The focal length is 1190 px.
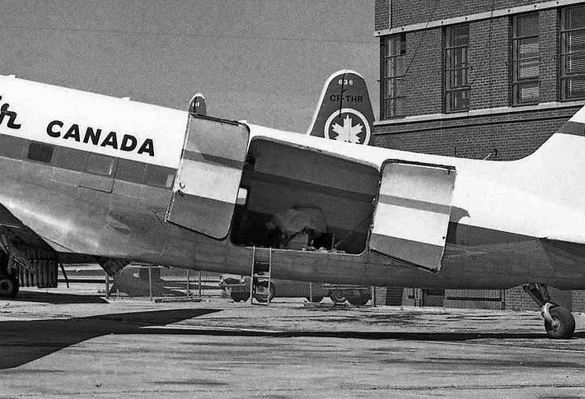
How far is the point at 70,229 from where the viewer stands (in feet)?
71.2

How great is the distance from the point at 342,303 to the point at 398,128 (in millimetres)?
8685

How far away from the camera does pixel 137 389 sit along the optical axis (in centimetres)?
1374

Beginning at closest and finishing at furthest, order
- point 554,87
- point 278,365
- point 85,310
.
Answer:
point 278,365
point 85,310
point 554,87

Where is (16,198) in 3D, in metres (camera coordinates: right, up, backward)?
(-5.08, 0.01, -21.66)

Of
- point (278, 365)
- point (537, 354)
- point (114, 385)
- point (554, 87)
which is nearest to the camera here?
point (114, 385)

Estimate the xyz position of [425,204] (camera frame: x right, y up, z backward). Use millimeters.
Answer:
(2381, -82, -21845)

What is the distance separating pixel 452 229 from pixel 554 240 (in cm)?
180

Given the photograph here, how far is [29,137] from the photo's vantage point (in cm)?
2180

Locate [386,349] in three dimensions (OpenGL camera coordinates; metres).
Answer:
(1.57, -2.52, -20.44)

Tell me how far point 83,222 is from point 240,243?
114 inches

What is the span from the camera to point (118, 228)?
856 inches

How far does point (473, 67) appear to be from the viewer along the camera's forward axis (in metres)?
41.5

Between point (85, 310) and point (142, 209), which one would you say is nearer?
point (142, 209)

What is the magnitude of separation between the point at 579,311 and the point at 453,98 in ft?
28.9

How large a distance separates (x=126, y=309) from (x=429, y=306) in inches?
503

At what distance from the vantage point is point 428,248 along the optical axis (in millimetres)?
21709

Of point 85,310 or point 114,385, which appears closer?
point 114,385

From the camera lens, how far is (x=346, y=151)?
22.5 meters

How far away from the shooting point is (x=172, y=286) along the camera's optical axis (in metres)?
48.1

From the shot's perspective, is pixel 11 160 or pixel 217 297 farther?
pixel 217 297

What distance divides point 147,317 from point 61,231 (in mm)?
7100

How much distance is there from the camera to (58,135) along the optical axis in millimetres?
21837
